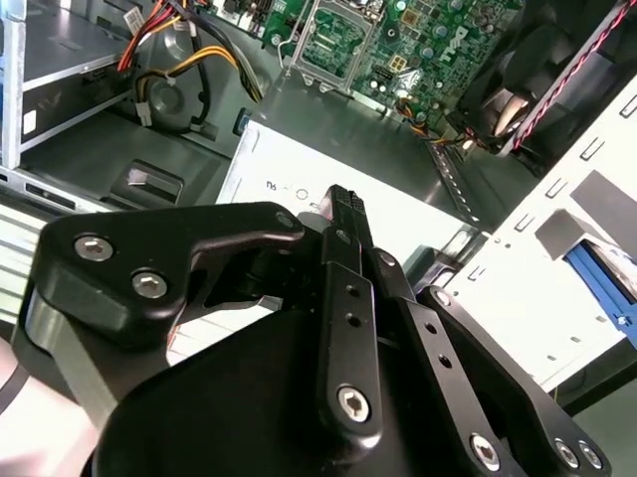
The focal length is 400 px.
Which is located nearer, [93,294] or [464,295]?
[93,294]

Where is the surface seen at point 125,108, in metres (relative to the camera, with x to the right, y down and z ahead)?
(-0.163, -0.109, 0.331)

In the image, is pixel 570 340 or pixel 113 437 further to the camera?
pixel 570 340

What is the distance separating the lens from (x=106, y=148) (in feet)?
0.957

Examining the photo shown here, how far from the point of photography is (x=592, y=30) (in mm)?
175

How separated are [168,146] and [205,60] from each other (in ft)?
0.254

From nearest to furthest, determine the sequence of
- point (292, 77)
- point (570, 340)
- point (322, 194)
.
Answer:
point (322, 194) < point (292, 77) < point (570, 340)

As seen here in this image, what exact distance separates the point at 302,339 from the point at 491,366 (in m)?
0.050

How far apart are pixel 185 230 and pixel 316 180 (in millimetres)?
126

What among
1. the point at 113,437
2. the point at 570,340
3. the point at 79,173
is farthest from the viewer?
the point at 570,340

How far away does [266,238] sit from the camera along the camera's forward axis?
10.5 cm

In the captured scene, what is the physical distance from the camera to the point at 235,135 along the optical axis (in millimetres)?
348

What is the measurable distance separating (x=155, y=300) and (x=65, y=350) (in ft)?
0.062

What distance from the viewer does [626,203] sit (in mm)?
302

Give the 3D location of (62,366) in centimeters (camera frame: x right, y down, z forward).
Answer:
(-4.6, 2.4, 7.1)

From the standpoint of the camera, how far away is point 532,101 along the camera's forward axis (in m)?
0.203

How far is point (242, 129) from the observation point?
34.5 centimetres

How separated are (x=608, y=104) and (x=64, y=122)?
296 mm

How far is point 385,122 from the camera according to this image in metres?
0.311

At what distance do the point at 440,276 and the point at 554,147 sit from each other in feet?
0.287

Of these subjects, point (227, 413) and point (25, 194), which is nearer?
point (227, 413)

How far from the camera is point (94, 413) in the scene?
0.210 feet

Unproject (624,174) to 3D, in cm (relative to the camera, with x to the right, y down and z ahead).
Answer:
(27.6, -5.6, 35.0)
